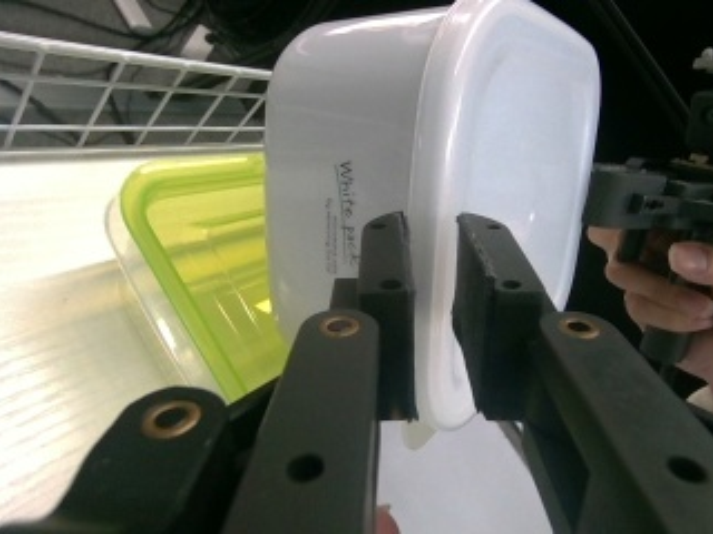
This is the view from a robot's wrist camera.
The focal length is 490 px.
> How far into the scene is pixel column 88, row 308, counting from the camera? I need it in centimetres.
It's roughly 18.1 centimeters from the lens.
> Which is the closer of the two, pixel column 711, row 314 or pixel column 359, row 334?
That would be pixel column 359, row 334.
> Would you say pixel column 346, row 119 lies more than 20 centimeters from where the camera is?
No.
